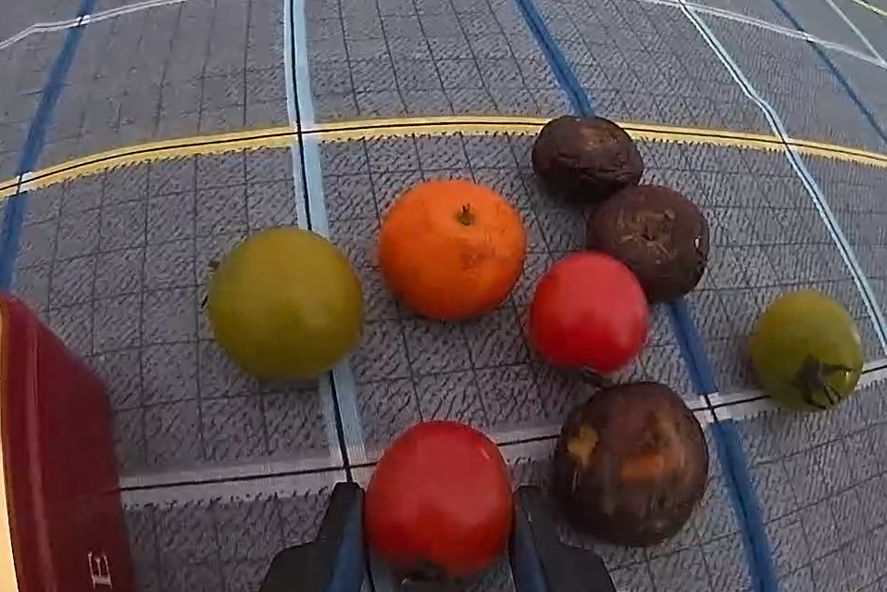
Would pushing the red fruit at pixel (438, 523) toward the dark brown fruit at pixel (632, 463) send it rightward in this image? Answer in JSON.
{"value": "yes"}

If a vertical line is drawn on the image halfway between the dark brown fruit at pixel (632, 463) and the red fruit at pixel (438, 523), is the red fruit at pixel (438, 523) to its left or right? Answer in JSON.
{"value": "left"}

